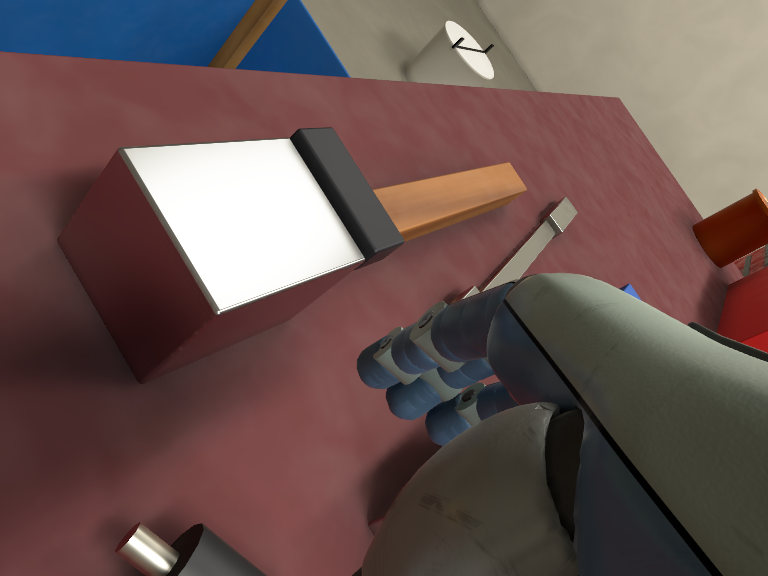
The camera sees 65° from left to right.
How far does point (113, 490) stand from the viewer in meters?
0.232

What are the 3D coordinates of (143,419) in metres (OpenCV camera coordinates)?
(-0.101, 0.055, 0.254)

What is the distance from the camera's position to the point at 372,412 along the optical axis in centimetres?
35.0

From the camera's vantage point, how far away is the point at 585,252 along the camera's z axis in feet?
2.450

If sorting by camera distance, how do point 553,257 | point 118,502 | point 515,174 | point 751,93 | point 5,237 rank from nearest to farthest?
point 118,502, point 5,237, point 515,174, point 553,257, point 751,93

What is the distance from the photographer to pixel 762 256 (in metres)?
2.136

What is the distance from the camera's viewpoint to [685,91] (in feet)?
12.599

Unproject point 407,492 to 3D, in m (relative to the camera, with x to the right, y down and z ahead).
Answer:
(0.003, 0.029, 0.084)

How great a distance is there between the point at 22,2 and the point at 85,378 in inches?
46.15

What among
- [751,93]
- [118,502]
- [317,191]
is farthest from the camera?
[751,93]

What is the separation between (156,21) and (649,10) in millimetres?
3516

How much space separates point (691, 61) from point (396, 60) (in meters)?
2.137

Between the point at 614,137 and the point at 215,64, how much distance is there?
2.587 ft

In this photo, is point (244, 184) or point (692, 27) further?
point (692, 27)

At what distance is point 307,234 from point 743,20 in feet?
14.003

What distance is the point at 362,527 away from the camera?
30.4cm

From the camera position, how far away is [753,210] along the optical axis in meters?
1.214

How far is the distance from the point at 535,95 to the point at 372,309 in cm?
68.9

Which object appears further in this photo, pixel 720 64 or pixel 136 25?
pixel 720 64

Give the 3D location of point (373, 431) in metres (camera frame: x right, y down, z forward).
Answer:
(-0.006, 0.082, 0.343)

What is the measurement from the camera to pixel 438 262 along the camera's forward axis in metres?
0.487

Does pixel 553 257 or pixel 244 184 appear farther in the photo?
pixel 553 257

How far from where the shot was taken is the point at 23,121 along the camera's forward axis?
0.286m
